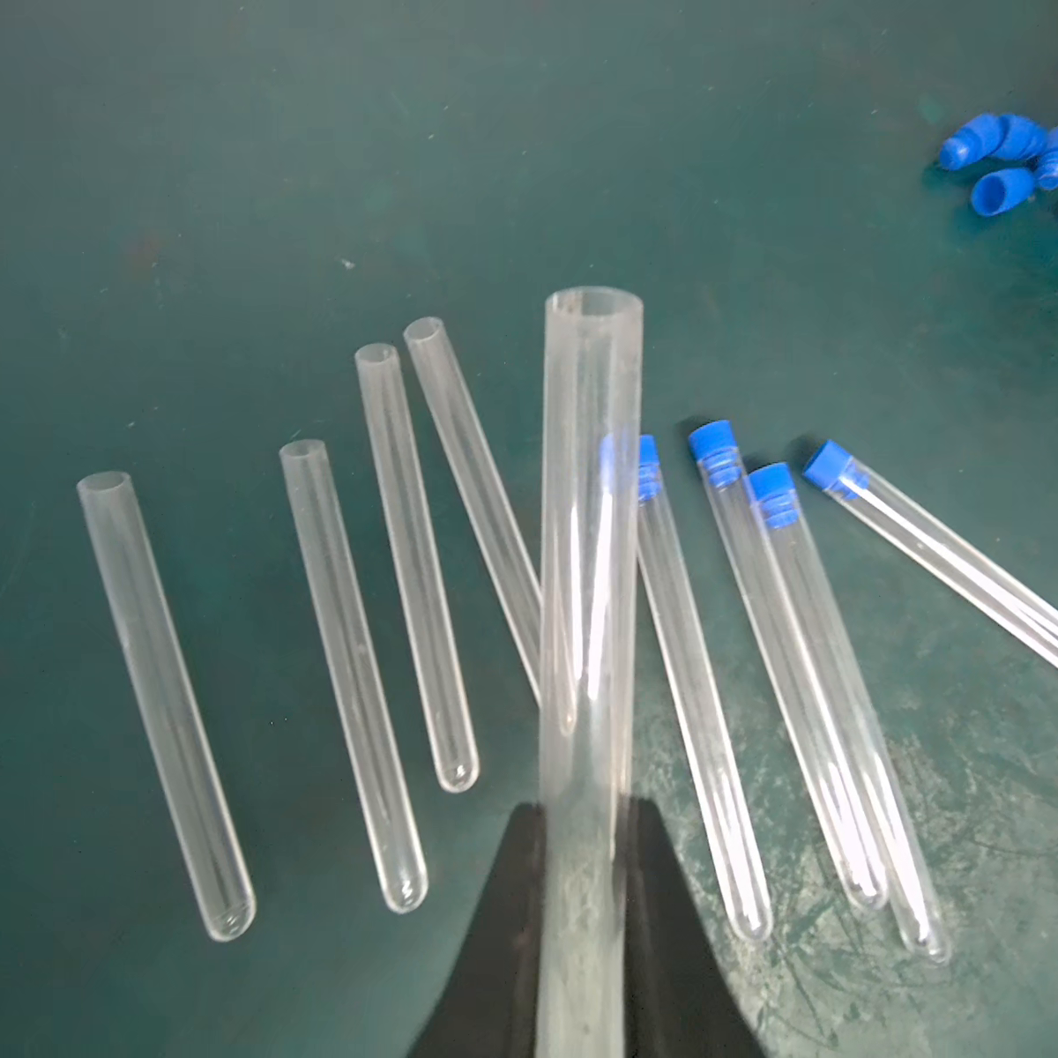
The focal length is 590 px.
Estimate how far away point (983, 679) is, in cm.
20.8
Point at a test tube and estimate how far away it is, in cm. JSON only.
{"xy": [145, 626], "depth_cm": 19.9}
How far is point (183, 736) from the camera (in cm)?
19.2
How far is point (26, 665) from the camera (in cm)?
19.5
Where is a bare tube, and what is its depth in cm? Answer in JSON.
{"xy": [503, 548], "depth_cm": 20.9}
